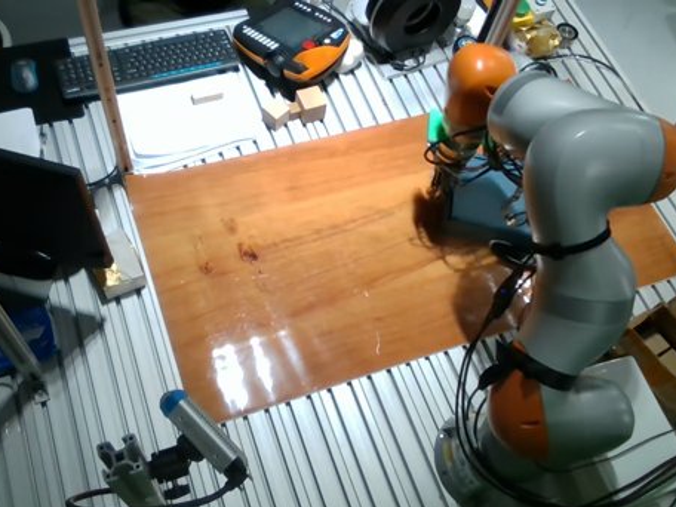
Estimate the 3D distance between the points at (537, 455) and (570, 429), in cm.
6.1
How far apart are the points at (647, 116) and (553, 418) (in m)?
0.428
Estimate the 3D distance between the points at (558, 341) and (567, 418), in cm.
11.3
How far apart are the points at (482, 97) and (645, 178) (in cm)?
40.2
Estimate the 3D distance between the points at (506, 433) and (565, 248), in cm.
28.3
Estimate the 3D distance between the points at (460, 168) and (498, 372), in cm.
57.1
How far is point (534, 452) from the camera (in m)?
0.968
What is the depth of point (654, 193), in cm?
87.6
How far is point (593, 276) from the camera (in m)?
0.895
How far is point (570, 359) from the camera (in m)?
0.932
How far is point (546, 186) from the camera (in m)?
0.869
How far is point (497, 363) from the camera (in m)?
1.016
